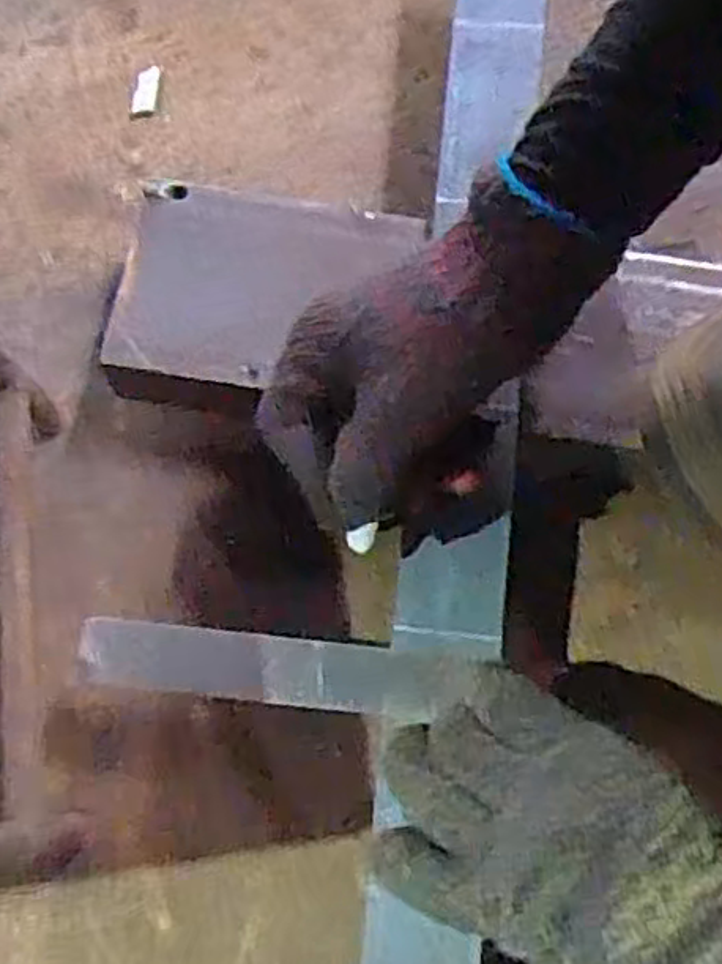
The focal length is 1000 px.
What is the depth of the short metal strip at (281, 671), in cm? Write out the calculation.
Opposite edges: (80, 645), (474, 687)
Physical span ≈ 16.3 cm
Span in pixels = √((474 - 80)² + (687 - 645)²) = 396 px
Depth = focal length × physical span / span in pixels = 1000 × 16.3 / 396 = 41.2 cm
